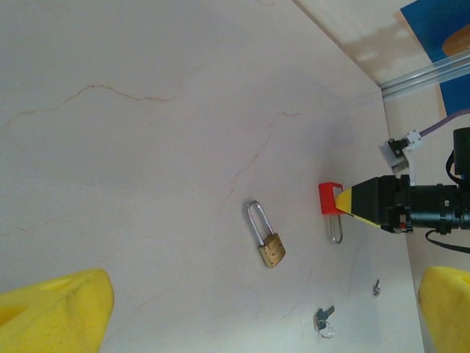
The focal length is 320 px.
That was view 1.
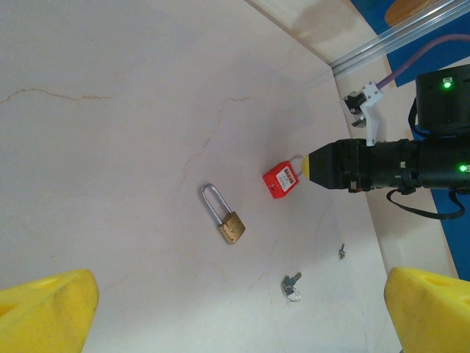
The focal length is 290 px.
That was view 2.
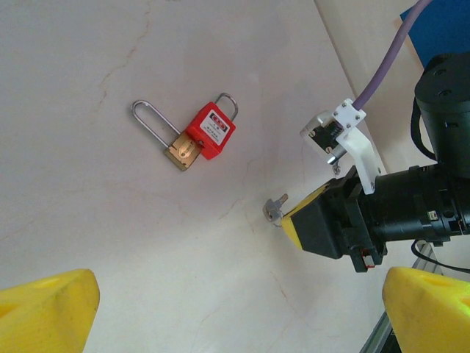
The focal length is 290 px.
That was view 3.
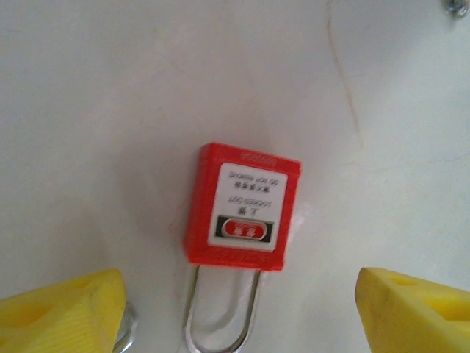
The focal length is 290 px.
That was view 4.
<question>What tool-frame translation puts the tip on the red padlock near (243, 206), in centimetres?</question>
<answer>0.1 cm to the right, 1.2 cm up and 2.8 cm forward</answer>
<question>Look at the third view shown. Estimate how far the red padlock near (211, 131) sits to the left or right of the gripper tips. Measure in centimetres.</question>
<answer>2.6 cm to the left</answer>
